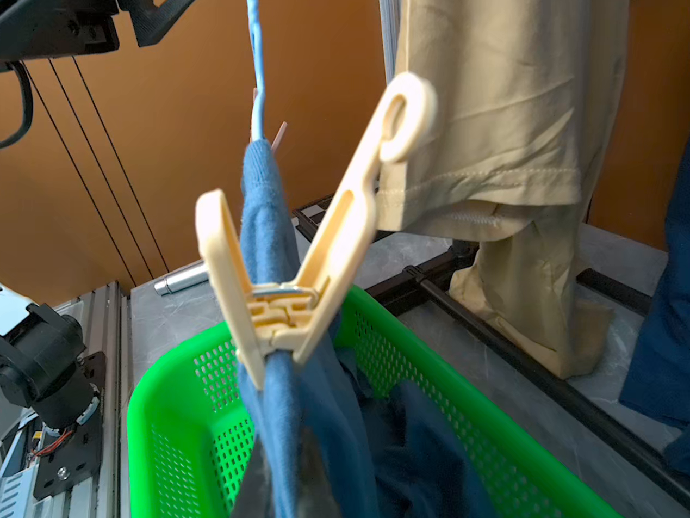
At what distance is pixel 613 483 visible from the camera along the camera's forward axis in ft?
1.134

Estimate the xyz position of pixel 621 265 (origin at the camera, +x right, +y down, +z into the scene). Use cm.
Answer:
(35.3, 0.5, 54.7)

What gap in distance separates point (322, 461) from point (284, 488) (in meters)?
0.011

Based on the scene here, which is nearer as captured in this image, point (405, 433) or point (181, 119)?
point (405, 433)

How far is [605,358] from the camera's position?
1.445 feet

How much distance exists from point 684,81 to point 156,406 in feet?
2.214

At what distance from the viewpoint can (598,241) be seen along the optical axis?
1.938 ft

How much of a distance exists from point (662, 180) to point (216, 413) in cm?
62.5

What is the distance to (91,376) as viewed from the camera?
1.617ft

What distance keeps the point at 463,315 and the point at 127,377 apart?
0.467 m

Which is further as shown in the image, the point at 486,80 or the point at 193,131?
the point at 193,131

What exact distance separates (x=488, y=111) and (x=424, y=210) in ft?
0.169

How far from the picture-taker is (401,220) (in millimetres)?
171

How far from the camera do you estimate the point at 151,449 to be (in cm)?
30.3

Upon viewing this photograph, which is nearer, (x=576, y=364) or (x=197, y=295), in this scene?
(x=576, y=364)

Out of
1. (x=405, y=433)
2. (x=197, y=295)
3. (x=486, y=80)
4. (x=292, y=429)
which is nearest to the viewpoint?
(x=292, y=429)

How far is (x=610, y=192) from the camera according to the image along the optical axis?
60.1 centimetres

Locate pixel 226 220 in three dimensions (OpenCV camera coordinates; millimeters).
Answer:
(-21, -6, 61)

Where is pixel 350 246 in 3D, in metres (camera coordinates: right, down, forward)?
(0.000, -0.002, 0.069)

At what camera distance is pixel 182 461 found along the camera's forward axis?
0.351 meters

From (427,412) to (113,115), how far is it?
0.648m

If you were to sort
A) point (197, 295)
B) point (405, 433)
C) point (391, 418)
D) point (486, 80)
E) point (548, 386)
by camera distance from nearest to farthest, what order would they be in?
point (486, 80)
point (405, 433)
point (391, 418)
point (548, 386)
point (197, 295)

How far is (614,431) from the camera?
34.7 centimetres
